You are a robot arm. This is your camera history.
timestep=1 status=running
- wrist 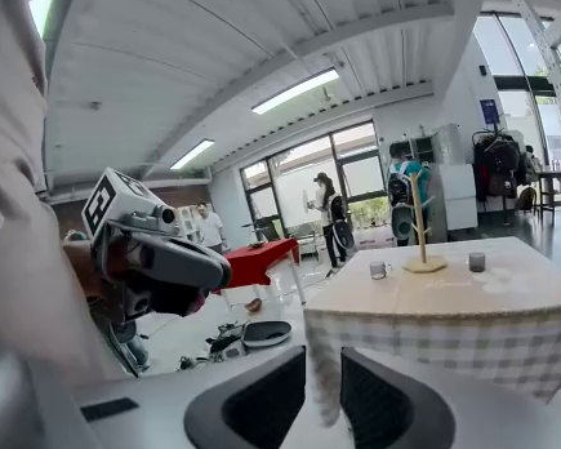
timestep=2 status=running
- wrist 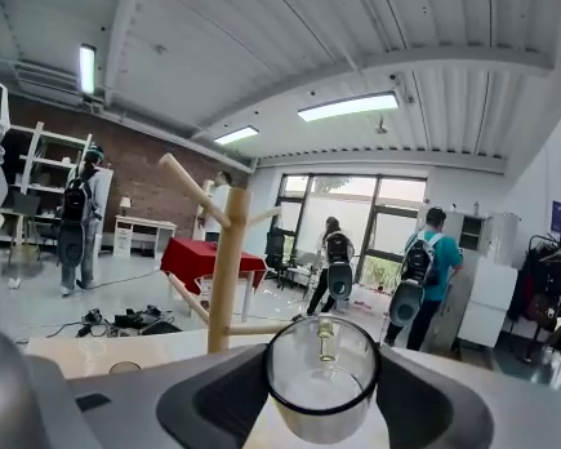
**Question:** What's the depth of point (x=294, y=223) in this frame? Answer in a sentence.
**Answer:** I'd say 15.0 ft.

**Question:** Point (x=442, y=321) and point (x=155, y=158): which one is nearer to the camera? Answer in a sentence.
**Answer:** Point (x=442, y=321) is the nearer one.

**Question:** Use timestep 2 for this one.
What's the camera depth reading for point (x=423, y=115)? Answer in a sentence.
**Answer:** The camera is 6.2 ft from point (x=423, y=115).

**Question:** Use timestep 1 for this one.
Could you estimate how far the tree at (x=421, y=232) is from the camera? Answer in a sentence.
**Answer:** The tree at (x=421, y=232) sits about 1.8 ft away.

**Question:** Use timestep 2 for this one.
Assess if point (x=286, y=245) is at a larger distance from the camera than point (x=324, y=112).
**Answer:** yes

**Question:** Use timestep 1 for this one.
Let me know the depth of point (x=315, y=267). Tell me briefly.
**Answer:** Roughly 11.4 ft from the viewpoint.

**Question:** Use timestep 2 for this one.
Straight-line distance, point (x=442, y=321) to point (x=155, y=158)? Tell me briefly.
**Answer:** Just about 19.6 ft.

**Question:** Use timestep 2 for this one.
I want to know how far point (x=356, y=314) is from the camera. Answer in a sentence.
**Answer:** Its depth is about 8.8 ft.

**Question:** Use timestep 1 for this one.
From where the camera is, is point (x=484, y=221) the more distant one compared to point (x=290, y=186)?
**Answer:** no

